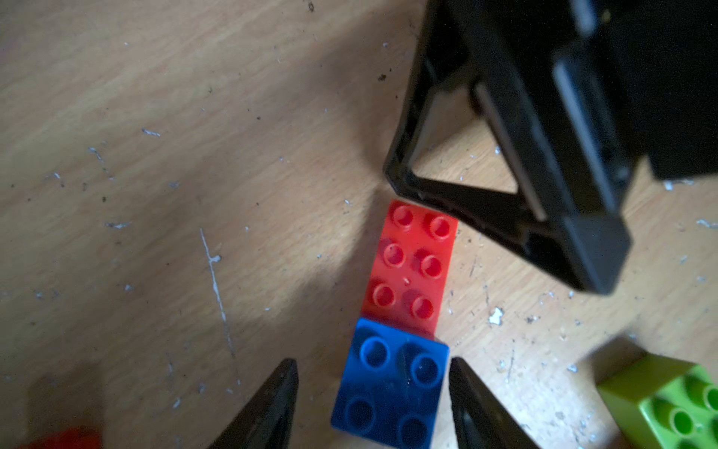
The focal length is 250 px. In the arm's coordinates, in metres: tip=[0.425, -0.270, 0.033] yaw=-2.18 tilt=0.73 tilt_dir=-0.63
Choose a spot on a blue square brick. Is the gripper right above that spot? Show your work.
Blue square brick: pixel (389, 385)
Where the gripper would land: (367, 369)
Offset right in the picture ≈ 0.007 m
Offset up in the picture ≈ -0.003 m
Picture right, in the arm's axes = (cos(yaw), sin(yaw)) = (cos(-2.18), sin(-2.18)) = (-0.572, -0.820)
Picture up, in the arm's axes = (-sin(yaw), cos(yaw)) = (0.820, -0.572)
Move = offset right × picture right + offset up × picture up = 0.007 × (-0.572, -0.820) + (-0.003) × (0.820, -0.572) = (-0.006, -0.004) m
New position = tip + move = (0.425, -0.270) + (-0.006, -0.004) = (0.419, -0.274) m
Distance to move = √((-0.006)² + (-0.004)²) = 0.007 m
Lined up (within 0.02 m)? 0.007 < 0.02, so yes
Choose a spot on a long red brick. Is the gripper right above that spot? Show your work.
Long red brick: pixel (411, 265)
Where the gripper would land: (367, 369)
Offset right in the picture ≈ 0.019 m
Offset up in the picture ≈ 0.037 m
Picture right, in the arm's axes = (cos(yaw), sin(yaw)) = (cos(-2.18), sin(-2.18)) = (-0.572, -0.820)
Picture up, in the arm's axes = (-sin(yaw), cos(yaw)) = (0.820, -0.572)
Move = offset right × picture right + offset up × picture up = 0.019 × (-0.572, -0.820) + 0.037 × (0.820, -0.572) = (0.019, -0.037) m
New position = tip + move = (0.425, -0.270) + (0.019, -0.037) = (0.444, -0.307) m
Distance to move = √(0.019² + (-0.037)²) = 0.042 m
Lined up (within 0.02 m)? 0.042 ≥ 0.02, so no
